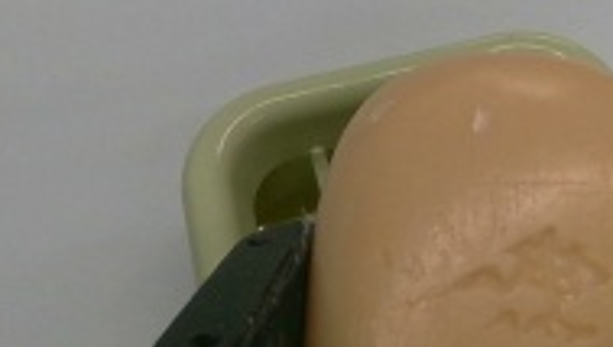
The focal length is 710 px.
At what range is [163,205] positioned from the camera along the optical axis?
0.166 m

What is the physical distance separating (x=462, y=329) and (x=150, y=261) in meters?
0.097

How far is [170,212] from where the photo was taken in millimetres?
164

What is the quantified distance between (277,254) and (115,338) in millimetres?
74

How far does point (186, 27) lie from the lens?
0.191 metres

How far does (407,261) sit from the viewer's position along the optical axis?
0.265ft

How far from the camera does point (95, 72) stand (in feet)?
0.614

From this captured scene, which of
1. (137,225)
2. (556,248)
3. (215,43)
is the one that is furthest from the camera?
(215,43)

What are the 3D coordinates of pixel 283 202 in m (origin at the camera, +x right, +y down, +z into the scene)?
(-0.004, 0.006, 0.146)

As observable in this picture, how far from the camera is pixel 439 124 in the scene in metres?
0.089

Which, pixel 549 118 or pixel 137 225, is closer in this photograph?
pixel 549 118

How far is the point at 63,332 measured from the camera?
0.153m

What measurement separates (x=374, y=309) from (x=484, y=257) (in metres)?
0.014

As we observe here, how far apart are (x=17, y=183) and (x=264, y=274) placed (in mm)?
106

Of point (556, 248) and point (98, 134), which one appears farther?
point (98, 134)

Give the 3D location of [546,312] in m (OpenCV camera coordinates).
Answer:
(0.027, 0.015, 0.074)

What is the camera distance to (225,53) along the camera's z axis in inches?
7.32

